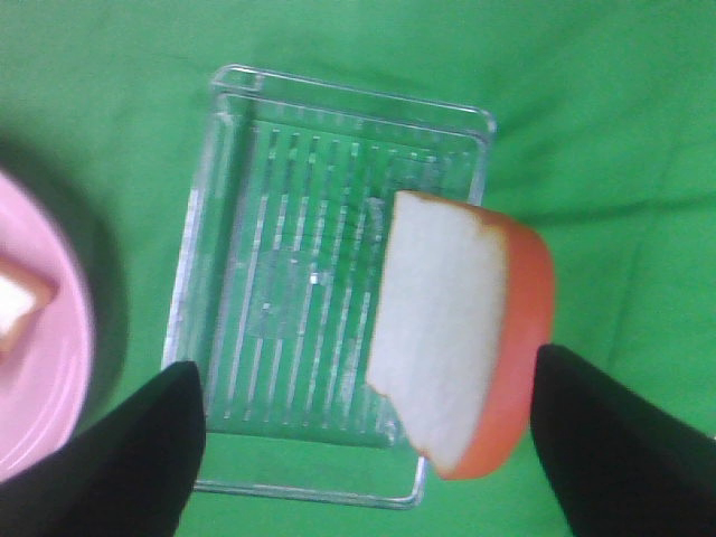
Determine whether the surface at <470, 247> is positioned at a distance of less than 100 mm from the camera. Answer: No
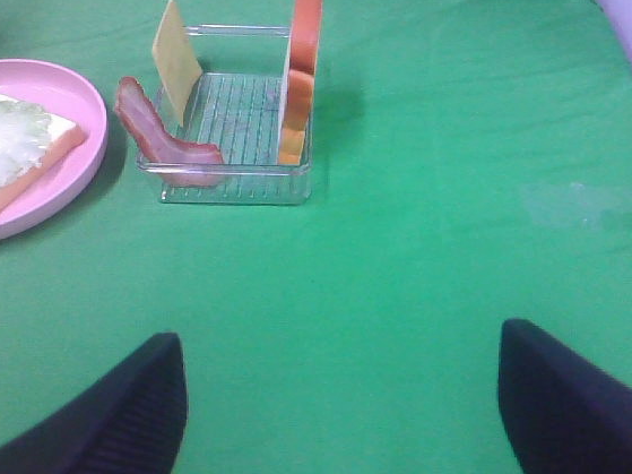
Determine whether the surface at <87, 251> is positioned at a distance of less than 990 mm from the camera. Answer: Yes
